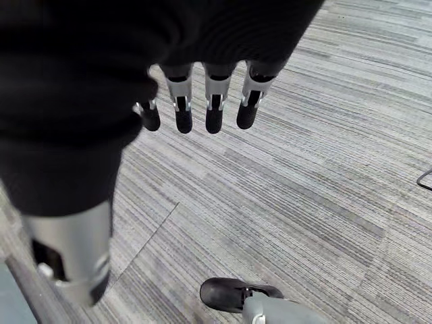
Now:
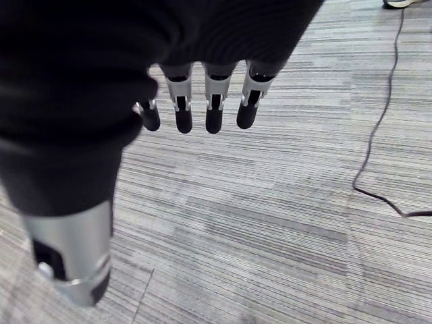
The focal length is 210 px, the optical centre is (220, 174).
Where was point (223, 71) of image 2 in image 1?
on the gripper
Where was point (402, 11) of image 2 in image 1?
out of view
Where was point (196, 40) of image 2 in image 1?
on the gripper
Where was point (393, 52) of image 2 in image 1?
out of view
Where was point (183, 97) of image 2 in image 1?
on the gripper
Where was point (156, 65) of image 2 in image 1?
on the gripper
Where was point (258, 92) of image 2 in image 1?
on the gripper
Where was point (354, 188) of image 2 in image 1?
on the gripper
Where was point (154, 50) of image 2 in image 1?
on the gripper
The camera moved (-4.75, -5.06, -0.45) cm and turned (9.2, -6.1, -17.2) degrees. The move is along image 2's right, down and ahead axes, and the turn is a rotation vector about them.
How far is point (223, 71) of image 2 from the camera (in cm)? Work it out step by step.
Same point in image 1: it moves with the camera, so can't triangulate
Depth ≈ 13.2 cm
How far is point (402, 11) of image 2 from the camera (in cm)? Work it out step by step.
Same point in image 1: out of view, so can't triangulate
Depth ≈ 4.4 cm
